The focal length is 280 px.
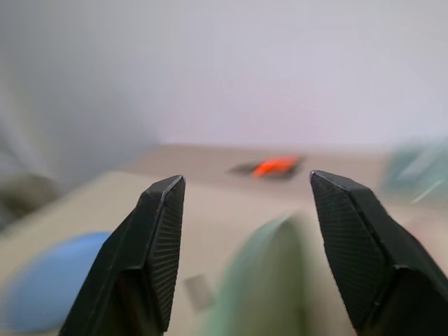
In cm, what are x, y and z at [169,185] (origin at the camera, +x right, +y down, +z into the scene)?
(-1.5, 0.5, 8.1)

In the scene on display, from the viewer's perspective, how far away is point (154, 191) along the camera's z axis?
0.254 ft

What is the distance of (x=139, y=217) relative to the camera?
0.226 feet

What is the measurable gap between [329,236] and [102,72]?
0.97 m

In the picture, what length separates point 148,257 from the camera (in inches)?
2.40

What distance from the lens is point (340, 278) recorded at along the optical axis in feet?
0.26

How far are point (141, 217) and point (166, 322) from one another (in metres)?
0.03

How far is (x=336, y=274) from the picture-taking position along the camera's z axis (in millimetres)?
82

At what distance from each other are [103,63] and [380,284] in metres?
0.98

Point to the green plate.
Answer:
(269,281)

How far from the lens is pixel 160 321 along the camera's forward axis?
0.07 m

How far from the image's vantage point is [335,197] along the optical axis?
0.08 m

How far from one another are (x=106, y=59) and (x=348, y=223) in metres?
0.95

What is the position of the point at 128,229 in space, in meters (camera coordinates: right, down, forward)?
(-0.022, 0.015, 0.066)

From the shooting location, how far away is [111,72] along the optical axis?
879 mm
